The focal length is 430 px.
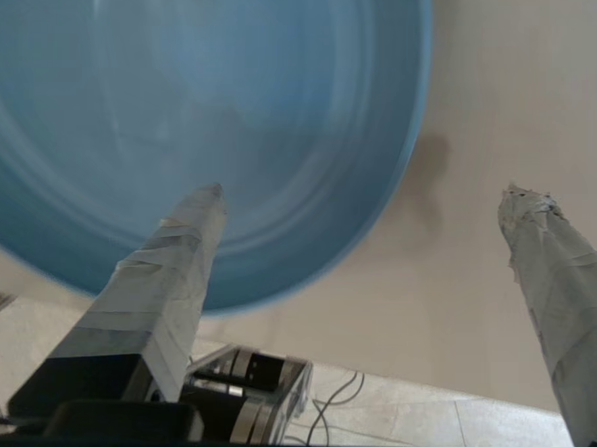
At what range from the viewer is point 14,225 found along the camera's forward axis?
0.187m

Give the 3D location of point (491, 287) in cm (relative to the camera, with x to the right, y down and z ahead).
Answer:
(7.9, 2.6, 16.6)

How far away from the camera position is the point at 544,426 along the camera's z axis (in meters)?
1.349

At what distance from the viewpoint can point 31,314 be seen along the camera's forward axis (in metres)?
1.735

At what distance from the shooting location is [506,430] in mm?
1401

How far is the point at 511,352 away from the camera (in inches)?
6.98

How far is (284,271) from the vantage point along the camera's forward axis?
0.173m

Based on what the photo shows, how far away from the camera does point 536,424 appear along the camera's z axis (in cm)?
134.6

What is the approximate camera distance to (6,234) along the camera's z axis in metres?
0.184

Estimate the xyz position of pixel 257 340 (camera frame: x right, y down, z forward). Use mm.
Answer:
(-20, 59, 214)

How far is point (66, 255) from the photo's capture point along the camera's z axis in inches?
7.54

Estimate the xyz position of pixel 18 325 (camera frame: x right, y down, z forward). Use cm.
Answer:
(-112.3, 41.2, 177.5)
